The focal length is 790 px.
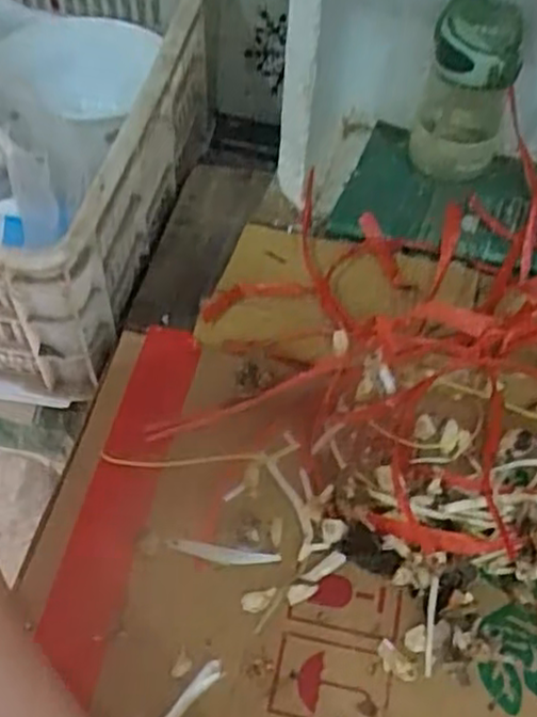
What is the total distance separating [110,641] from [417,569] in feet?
0.678

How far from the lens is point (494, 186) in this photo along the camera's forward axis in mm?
844

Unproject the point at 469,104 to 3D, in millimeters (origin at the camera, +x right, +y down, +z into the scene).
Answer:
(210, -264, 861)

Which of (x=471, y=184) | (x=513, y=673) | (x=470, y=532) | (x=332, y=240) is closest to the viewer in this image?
(x=513, y=673)

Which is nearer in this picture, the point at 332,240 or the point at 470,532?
the point at 470,532

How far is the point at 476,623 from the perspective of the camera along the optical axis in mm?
500

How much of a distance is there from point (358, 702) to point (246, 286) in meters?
0.371

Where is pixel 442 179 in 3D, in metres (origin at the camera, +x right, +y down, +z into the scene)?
(0.179, -0.182, 0.841)

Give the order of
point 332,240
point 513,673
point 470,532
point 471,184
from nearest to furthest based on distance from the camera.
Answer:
point 513,673, point 470,532, point 332,240, point 471,184

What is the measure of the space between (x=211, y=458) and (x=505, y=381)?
0.253 metres

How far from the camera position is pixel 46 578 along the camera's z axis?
0.503m

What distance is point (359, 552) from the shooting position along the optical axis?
1.741ft

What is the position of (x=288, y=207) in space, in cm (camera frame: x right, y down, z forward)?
(1.9, -14.5, 78.4)

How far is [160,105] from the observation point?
0.745 metres

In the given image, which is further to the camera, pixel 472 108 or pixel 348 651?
pixel 472 108

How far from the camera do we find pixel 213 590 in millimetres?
510

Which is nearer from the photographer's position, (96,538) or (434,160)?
(96,538)

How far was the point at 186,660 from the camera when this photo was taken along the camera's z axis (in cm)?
47.9

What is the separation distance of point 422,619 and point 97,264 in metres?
0.357

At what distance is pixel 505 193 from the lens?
83.7 cm

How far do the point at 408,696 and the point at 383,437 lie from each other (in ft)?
0.613

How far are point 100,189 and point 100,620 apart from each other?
1.051 ft

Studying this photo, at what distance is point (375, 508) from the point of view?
1.791 ft
